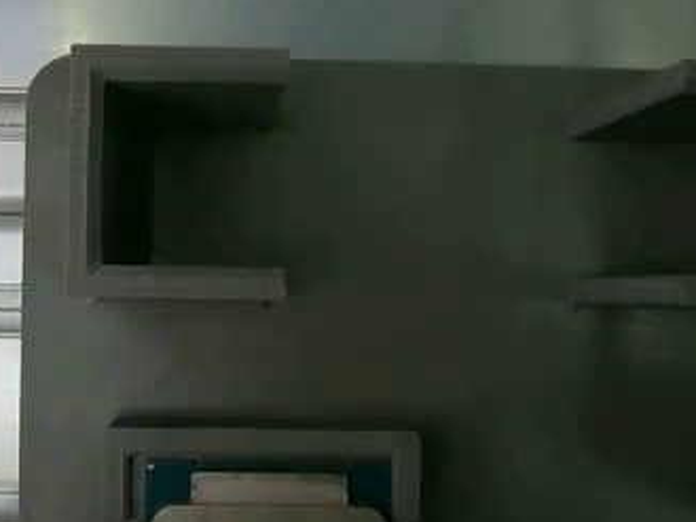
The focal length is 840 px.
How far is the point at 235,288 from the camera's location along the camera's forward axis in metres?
0.125

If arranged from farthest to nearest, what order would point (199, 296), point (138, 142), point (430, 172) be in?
point (430, 172)
point (138, 142)
point (199, 296)

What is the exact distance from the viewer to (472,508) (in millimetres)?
170

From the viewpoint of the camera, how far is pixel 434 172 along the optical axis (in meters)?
0.169

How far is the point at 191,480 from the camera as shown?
5.81 inches

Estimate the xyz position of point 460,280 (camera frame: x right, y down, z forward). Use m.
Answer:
(0.021, 0.004, 0.170)

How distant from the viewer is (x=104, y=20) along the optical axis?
16.5 centimetres

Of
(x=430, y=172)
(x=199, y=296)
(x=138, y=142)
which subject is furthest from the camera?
(x=430, y=172)

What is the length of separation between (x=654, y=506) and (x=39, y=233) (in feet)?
0.439

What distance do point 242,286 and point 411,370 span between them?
5.4cm

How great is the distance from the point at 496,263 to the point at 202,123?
0.064 meters

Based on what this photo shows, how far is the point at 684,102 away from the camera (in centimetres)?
14.5

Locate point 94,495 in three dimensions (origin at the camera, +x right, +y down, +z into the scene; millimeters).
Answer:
(-49, 45, 156)

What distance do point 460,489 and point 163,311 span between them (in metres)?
0.068

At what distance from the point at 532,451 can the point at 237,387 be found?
0.196ft

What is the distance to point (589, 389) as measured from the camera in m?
0.174

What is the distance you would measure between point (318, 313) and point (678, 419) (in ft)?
0.247

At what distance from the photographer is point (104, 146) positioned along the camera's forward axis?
0.125 meters

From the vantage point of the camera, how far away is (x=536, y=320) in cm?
17.2

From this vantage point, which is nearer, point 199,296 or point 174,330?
point 199,296

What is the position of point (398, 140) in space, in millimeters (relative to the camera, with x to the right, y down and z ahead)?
(9, -24, 168)

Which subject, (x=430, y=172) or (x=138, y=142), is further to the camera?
(x=430, y=172)
